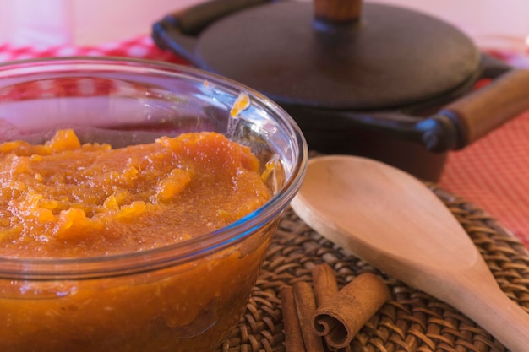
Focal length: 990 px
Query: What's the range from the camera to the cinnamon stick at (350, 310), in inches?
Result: Roughly 17.8 inches from the viewpoint.
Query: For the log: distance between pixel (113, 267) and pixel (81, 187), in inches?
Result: Roughly 2.8 inches in a straight line.
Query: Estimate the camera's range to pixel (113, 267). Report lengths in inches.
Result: Approximately 14.4 inches.
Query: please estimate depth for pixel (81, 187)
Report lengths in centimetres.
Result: It's about 42.7 centimetres away.
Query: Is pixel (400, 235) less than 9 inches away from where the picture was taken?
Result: nope
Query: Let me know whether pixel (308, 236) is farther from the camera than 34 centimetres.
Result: yep
